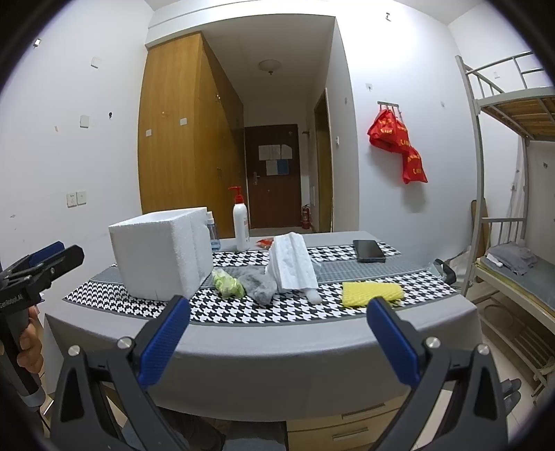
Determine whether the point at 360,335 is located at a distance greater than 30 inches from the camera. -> no
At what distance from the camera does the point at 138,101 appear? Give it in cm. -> 137.8 centimetres
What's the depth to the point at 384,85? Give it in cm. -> 126.2 centimetres
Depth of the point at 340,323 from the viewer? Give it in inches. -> 11.8 inches
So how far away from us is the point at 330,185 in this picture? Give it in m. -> 2.936 metres
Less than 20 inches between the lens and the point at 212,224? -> no
